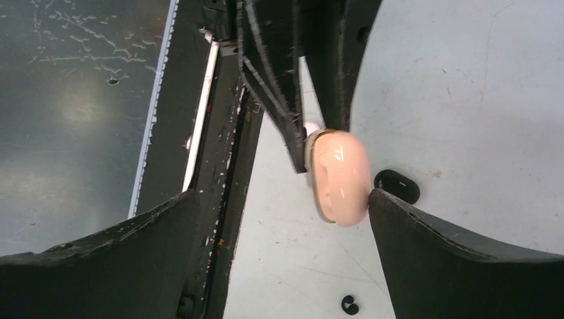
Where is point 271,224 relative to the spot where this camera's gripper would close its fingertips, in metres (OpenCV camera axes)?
(-0.018, 0.077, 0.267)

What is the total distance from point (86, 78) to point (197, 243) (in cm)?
28.7

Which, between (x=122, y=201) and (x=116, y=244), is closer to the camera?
(x=116, y=244)

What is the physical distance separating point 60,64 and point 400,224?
1.640 feet

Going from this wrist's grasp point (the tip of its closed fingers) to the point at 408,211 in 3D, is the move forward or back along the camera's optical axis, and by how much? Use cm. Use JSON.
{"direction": "back", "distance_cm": 4.4}

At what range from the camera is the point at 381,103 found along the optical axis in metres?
0.416

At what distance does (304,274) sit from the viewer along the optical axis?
1.367 ft

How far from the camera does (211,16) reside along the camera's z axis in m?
0.407

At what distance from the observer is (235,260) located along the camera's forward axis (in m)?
0.417

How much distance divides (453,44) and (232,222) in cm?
41.8

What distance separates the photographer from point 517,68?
417mm

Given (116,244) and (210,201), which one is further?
(210,201)

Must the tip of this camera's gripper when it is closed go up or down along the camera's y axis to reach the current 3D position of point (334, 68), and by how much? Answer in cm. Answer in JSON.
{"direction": "up", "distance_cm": 6.6}

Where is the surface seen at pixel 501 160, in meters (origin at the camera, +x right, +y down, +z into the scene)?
(0.321, 0.001, 0.418)

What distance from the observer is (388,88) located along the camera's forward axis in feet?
1.363

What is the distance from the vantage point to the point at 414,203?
39.9 centimetres

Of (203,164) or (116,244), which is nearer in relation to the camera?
(116,244)

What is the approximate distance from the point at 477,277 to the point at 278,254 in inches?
14.69

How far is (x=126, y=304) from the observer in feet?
0.263

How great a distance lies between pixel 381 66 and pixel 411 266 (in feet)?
1.227

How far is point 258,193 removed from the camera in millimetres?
415

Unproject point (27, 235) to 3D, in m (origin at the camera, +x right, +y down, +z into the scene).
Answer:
(-0.371, 0.109, 0.409)

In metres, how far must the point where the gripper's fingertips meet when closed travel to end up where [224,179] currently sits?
0.276

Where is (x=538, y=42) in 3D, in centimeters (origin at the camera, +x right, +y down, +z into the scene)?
(37.4, -17.2, 41.8)

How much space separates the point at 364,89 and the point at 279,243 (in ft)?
0.840
